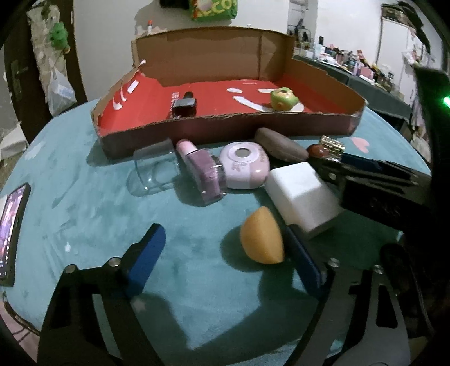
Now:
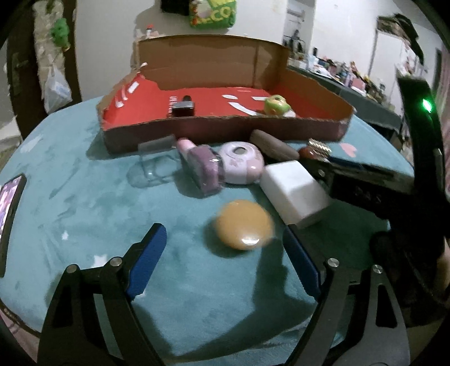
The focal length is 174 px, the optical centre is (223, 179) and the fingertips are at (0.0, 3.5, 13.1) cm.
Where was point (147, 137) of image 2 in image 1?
[146, 140]
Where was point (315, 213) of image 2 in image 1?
[323, 222]
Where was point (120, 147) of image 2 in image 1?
[118, 153]
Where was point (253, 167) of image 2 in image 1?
[257, 171]
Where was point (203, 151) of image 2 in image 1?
[202, 156]
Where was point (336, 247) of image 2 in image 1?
[346, 256]
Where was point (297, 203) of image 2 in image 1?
[304, 211]
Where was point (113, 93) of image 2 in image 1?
[109, 95]
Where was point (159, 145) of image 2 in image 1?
[156, 150]
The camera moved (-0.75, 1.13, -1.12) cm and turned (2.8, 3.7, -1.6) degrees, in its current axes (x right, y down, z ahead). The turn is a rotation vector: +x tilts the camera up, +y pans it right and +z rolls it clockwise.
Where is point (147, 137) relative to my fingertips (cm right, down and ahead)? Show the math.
Same point in image 1: (146, 140)
Lens distortion: small
With the camera's turn undone = (146, 140) rotated by (-2.8, -3.7, 1.6) degrees = (134, 145)
Parallax in x = 134 - 147 = -13 px
Pixels from centre = 134 - 223 = -89 px
Depth = (focal length × move right - pixels from centre × move ahead) / parallax = (174 × (-0.75) - (-89) × (-1.12)) / (-13) = (-130.5 - 99.68) / (-13) = -230.18 / (-13) = 17.7 cm
Right of the camera ≈ -8.5 cm
Down from the camera ≈ -4.7 cm
From the fingertips = (right, down, depth) - fingertips = (-8.5, -4.7, 17.7) - (0.0, 3.5, 13.1) = (-8.5, -8.2, 4.6) cm
Between the fingers? no
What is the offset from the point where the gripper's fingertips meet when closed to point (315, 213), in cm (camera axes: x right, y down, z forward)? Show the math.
Same point in image 1: (323, 222)
Lens distortion: too large to triangulate
Depth ≈ 11.6 cm
Right of the camera ≈ 6.9 cm
Down from the camera ≈ 2.5 cm
From the fingertips = (right, down, depth) - fingertips = (6.9, 2.5, 11.6) - (0.0, 3.5, 13.1) = (6.9, -1.0, -1.5) cm
Between the fingers? no
